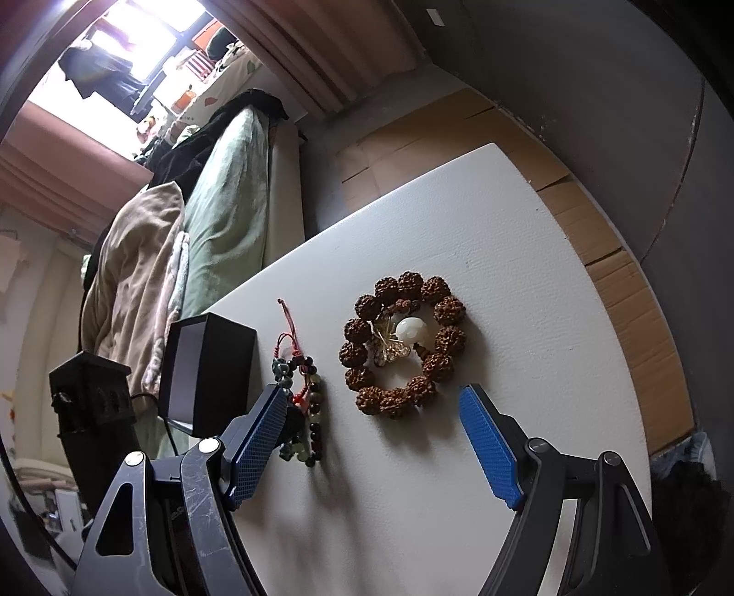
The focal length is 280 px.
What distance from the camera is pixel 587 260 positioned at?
501 millimetres

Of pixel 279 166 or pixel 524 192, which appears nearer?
pixel 524 192

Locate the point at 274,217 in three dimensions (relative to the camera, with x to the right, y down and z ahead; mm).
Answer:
(-265, -267, 712)

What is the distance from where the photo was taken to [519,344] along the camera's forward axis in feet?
0.487

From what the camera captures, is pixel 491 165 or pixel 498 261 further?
pixel 491 165

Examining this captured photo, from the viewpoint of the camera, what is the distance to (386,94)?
1.119 metres

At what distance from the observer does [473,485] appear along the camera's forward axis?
0.446ft

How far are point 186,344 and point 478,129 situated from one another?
1021 millimetres

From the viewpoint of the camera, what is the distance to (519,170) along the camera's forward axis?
653 mm

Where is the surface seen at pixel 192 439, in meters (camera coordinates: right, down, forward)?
(-0.226, 0.158, 0.283)

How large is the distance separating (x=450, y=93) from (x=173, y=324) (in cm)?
128.5

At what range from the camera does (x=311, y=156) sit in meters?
1.224

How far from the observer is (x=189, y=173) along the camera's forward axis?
0.705 m

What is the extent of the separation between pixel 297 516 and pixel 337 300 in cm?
18.8

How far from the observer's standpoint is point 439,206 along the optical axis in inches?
8.13

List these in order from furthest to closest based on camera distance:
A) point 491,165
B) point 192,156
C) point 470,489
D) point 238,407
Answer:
1. point 192,156
2. point 238,407
3. point 491,165
4. point 470,489

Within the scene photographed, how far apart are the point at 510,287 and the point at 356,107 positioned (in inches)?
59.90

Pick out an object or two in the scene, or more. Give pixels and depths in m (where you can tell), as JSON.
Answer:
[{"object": "bead bracelets", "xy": [303, 413]}, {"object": "box", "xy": [207, 372], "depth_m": 0.218}, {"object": "brown seed bracelet", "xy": [404, 344]}, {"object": "white table", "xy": [528, 298], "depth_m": 0.153}]
